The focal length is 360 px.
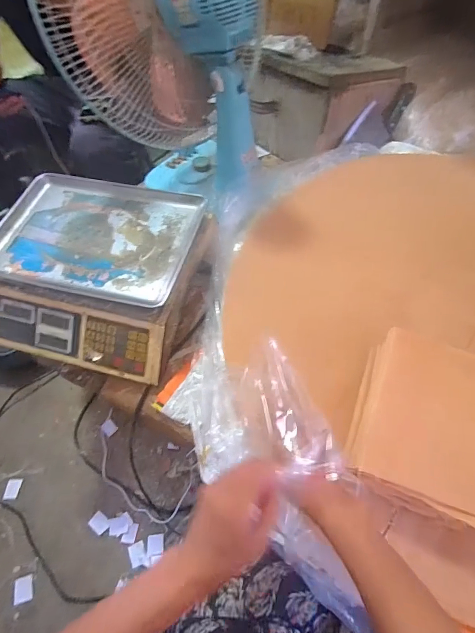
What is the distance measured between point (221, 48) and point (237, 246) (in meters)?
0.298

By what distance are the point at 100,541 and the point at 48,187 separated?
2.602 feet

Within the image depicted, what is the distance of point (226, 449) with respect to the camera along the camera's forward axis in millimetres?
482

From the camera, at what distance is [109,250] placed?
0.599 metres

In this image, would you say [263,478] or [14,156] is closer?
[263,478]

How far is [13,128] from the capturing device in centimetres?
112.8

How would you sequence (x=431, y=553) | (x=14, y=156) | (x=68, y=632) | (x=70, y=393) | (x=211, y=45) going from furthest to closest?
(x=14, y=156) → (x=70, y=393) → (x=211, y=45) → (x=431, y=553) → (x=68, y=632)

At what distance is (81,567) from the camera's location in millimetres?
838

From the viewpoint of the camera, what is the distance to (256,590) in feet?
1.512

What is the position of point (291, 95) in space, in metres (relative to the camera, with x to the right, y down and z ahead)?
(0.123, -0.496, 0.819)

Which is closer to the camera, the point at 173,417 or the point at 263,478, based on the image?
the point at 263,478

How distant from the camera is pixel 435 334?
603 millimetres

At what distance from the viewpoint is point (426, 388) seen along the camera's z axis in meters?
0.472

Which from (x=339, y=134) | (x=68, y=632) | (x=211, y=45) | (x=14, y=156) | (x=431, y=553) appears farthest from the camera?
(x=14, y=156)

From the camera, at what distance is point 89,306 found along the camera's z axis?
0.570 m

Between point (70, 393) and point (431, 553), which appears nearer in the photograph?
point (431, 553)

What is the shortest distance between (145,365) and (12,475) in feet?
2.247

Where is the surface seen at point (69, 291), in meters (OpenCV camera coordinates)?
(-0.261, -0.039, 0.575)

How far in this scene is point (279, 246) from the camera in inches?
26.82

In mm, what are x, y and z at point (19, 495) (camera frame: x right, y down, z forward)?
(-550, 452, 932)

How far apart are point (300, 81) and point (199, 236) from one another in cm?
44.9

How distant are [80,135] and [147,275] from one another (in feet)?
1.825

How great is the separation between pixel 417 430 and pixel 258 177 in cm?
55.4
